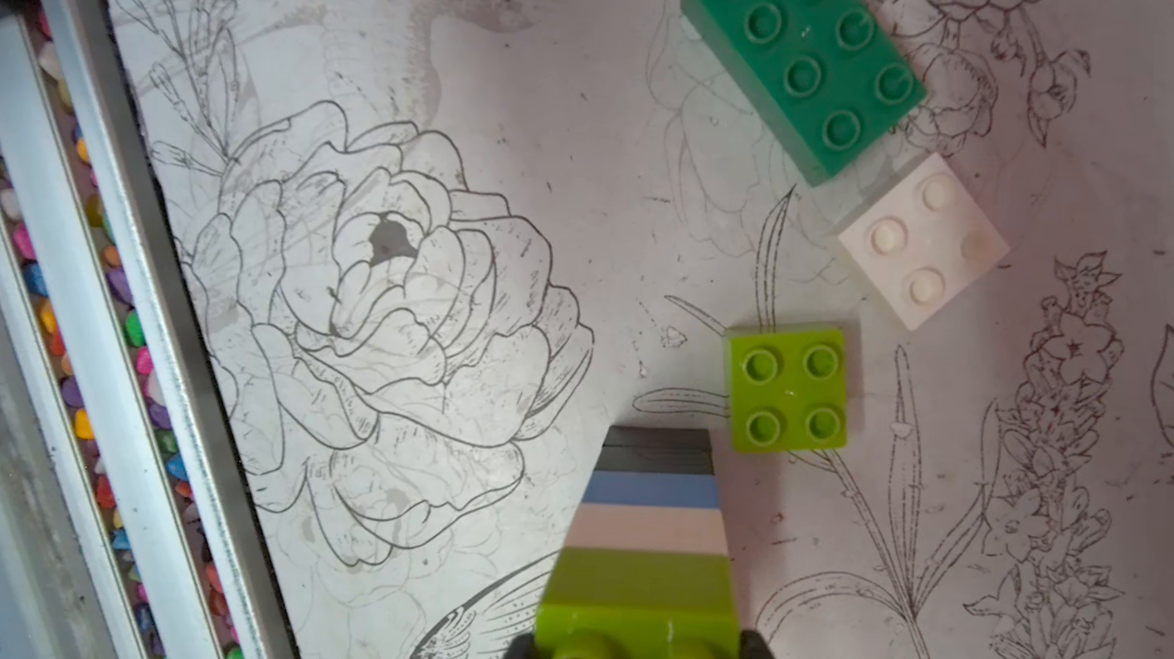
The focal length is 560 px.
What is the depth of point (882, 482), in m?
0.177
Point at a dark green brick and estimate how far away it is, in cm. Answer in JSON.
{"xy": [800, 34], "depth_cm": 14.4}
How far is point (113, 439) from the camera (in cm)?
19.4
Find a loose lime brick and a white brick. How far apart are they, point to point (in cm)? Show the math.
Loose lime brick: at (786, 388), depth: about 15.6 cm
White brick: at (920, 249), depth: about 14.9 cm
Offset across the image: about 4.8 cm
Depth offset = 15.6 - 14.9 = 0.7 cm
Distance = sqrt(offset across the image^2 + depth offset^2) = sqrt(4.8^2 + 0.7^2) = 4.9 cm
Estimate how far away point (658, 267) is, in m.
0.174
